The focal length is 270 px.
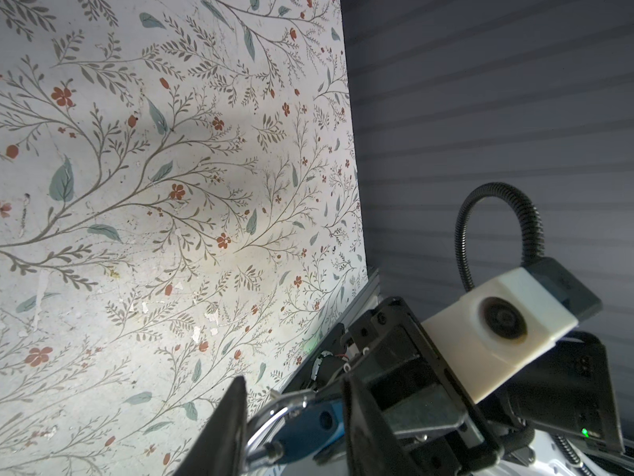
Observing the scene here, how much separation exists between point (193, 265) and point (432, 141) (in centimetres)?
49.6

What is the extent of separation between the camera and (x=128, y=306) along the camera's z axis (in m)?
0.230

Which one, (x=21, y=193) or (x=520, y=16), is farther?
(x=520, y=16)

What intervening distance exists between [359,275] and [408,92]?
14.59 inches

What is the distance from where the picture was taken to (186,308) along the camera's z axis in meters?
0.277

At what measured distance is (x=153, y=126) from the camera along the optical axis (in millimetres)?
239

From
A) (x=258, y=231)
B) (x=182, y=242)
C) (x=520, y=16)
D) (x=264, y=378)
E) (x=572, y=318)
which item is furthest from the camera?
(x=520, y=16)

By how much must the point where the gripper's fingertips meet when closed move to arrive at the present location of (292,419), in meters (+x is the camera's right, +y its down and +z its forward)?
(-0.004, 0.035, 0.042)

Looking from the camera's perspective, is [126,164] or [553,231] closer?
[126,164]

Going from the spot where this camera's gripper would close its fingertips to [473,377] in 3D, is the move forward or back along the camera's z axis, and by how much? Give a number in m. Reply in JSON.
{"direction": "forward", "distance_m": 0.054}

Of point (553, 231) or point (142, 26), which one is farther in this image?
point (553, 231)

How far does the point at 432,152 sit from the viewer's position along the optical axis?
558 mm

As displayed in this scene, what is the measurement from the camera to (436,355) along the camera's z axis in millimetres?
157

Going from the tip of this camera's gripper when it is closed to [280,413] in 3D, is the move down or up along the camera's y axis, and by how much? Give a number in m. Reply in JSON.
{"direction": "down", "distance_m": 0.031}

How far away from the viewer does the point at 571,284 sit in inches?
5.15

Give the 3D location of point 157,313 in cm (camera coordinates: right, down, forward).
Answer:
(-15.9, 7.0, 25.1)

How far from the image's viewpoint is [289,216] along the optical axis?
16.25 inches

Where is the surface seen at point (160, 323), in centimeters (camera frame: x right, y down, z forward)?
(-15.8, 8.1, 25.4)

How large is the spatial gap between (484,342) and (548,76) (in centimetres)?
48.7

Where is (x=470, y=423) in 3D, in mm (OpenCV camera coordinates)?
(85, 97, 156)

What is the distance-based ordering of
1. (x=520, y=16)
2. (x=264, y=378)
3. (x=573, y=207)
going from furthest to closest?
(x=573, y=207) > (x=520, y=16) > (x=264, y=378)

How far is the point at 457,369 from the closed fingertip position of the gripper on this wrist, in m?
0.104

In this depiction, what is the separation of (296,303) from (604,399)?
337 millimetres

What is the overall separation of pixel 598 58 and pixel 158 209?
60.8 centimetres

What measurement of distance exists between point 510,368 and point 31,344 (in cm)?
30.5

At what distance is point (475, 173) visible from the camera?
1.749ft

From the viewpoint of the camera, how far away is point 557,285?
130mm
